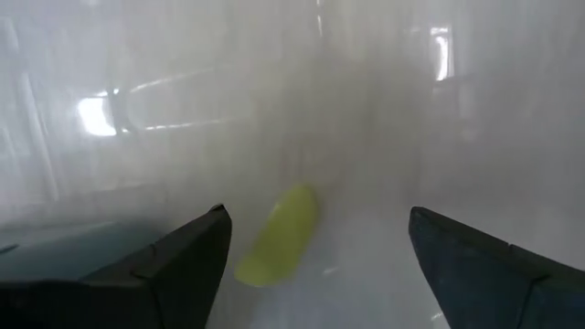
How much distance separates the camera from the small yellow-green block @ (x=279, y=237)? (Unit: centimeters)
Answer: 14.1 centimeters.
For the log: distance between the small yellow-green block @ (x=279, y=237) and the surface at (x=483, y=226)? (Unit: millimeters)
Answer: 87 millimeters.
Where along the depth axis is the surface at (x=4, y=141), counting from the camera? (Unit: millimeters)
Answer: 185 millimeters.
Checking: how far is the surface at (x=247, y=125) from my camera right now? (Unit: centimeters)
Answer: 13.9 centimeters.
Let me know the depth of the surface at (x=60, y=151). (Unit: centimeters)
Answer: 17.4 centimeters.
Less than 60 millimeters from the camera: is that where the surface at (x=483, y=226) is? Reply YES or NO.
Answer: NO.
